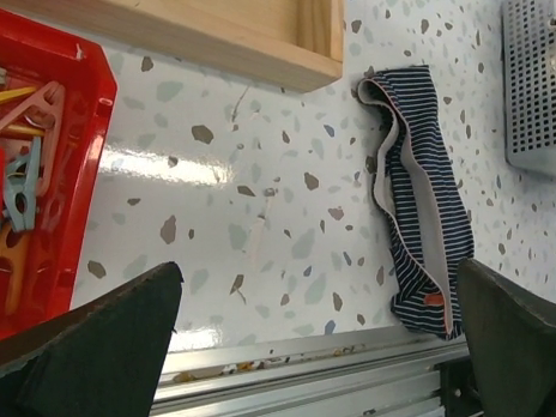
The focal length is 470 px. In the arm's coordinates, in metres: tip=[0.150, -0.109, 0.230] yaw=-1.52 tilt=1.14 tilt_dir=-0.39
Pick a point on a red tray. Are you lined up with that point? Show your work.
Red tray: pixel (38, 54)
Going straight down, the gripper lands at: (100, 255)
Gap right in the image ~ -0.050 m
Gap up in the image ~ 0.115 m
Image right, in the arm's axes = (cos(yaw), sin(yaw)) = (cos(-1.52), sin(-1.52)) = (0.051, -0.999)
Image up, in the arm's axes = (-sin(yaw), cos(yaw)) = (0.999, 0.051)
Move = gap right * image right + gap up * image up = -0.050 * (0.051, -0.999) + 0.115 * (0.999, 0.051) = (0.112, 0.056) m
Target = tip + move = (0.150, -0.109) + (0.112, 0.056) = (0.262, -0.053) m
Distance to move = sqrt(0.112**2 + 0.056**2) = 0.125 m
Lined up (within 0.02 m)? 0.125 >= 0.02, so no
